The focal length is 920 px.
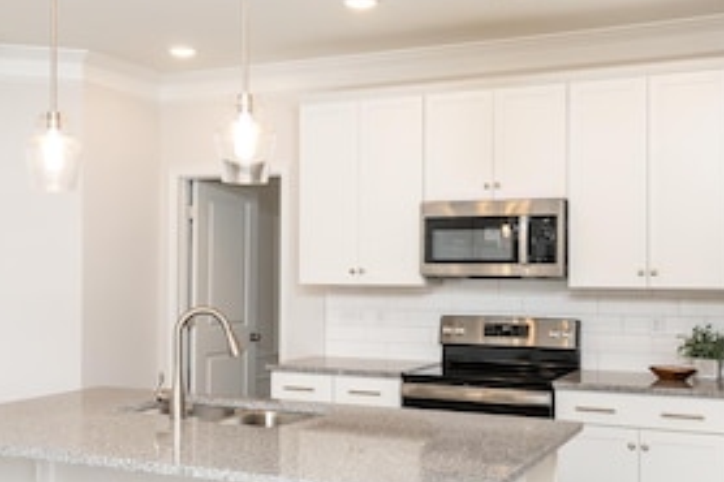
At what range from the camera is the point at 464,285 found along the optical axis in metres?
5.11

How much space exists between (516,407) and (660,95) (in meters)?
1.61

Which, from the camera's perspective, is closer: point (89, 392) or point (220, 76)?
point (89, 392)

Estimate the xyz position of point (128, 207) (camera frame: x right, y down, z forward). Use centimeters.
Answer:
(-143, -20, 564)

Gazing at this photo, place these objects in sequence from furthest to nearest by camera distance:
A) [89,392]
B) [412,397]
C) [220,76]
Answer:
[220,76] → [412,397] → [89,392]

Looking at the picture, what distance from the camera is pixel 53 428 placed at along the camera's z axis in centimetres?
280

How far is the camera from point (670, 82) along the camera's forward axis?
14.1 feet

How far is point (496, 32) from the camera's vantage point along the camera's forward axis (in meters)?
4.81

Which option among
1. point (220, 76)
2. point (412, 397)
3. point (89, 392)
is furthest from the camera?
point (220, 76)

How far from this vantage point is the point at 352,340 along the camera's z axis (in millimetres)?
5436

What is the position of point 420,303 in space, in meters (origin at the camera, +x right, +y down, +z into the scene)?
(0.34, 0.36, 5.26)

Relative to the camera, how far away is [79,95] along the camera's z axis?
529 centimetres

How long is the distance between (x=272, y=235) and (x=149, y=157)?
1197 millimetres

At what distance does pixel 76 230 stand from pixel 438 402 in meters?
2.29

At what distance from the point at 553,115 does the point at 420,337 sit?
149cm

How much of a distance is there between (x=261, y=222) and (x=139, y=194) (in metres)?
1.10

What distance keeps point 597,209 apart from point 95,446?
2.79 m

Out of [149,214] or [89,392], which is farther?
[149,214]

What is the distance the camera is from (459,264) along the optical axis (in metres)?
4.75

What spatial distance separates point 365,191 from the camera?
504 cm

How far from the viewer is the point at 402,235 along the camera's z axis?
4.94 m

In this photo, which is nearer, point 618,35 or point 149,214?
point 618,35

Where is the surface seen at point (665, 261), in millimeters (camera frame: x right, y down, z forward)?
(1419, 101, 4304)
